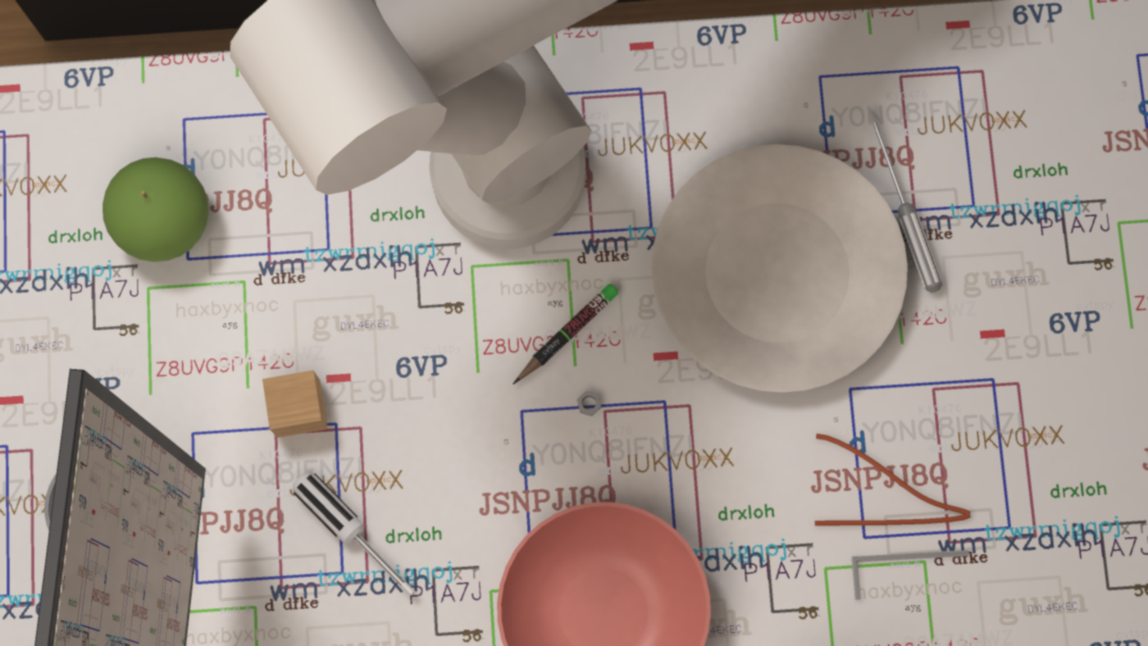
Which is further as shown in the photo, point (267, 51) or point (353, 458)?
point (353, 458)

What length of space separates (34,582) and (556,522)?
387 mm

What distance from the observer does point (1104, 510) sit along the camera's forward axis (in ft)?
5.08

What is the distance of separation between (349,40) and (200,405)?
1.528 feet

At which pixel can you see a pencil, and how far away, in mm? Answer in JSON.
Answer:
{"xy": [569, 330], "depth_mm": 1572}

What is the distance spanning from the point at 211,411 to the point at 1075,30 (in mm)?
721

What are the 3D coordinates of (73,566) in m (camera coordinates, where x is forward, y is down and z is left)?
(1.131, 0.131, 0.269)

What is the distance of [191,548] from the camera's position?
1444mm

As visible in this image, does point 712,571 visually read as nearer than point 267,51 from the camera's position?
No

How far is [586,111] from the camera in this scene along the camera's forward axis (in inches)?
63.75

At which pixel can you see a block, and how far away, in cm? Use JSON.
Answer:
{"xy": [294, 403], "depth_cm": 153.4}

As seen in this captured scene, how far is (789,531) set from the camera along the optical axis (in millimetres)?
1548

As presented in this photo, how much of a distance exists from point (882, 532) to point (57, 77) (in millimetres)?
718

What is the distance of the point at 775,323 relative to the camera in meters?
1.58

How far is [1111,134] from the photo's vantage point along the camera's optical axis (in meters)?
1.61

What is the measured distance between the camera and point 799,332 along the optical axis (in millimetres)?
1576

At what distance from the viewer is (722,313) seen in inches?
62.19

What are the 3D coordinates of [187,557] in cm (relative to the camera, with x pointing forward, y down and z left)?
(143.2, 15.9, 26.3)
